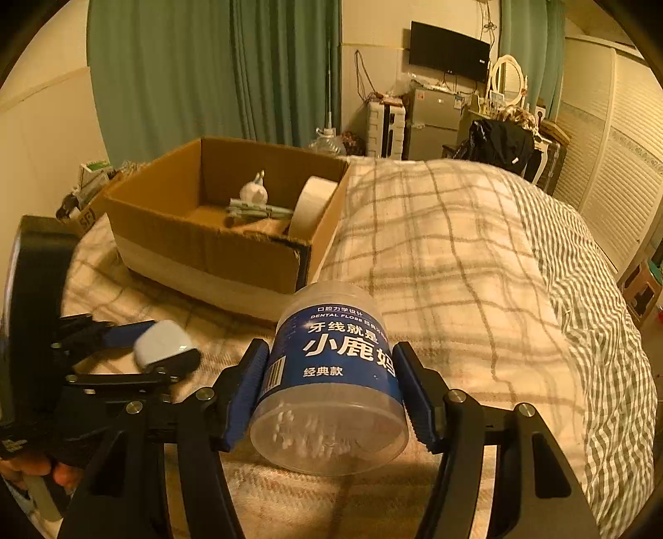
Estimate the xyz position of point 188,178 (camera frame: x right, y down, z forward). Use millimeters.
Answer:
(-200, -139, 299)

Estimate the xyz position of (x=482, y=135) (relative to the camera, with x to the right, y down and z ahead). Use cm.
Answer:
(79.1, -74.9, 101.4)

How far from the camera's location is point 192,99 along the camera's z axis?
45.61 inches

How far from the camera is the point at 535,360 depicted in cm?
14.7

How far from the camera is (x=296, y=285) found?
0.187 metres

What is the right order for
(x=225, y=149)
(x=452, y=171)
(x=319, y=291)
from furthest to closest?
1. (x=452, y=171)
2. (x=225, y=149)
3. (x=319, y=291)

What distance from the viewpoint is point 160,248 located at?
180mm

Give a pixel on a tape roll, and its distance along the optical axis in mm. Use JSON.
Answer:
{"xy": [311, 203], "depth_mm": 234}

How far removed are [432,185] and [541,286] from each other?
207 millimetres

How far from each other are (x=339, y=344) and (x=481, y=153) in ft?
4.745

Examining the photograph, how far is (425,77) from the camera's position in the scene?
1570 millimetres

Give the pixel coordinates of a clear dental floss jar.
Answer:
(332,373)

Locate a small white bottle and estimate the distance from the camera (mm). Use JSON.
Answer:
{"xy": [253, 190], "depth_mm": 294}

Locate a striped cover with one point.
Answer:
(601,332)

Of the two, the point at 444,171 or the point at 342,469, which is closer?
the point at 342,469

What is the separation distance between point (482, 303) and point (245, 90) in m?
2.456

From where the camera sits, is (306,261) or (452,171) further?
(452,171)

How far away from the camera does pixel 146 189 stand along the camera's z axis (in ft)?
0.737

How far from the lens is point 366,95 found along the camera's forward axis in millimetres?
1778

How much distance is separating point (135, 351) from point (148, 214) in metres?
0.107

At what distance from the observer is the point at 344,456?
79 mm
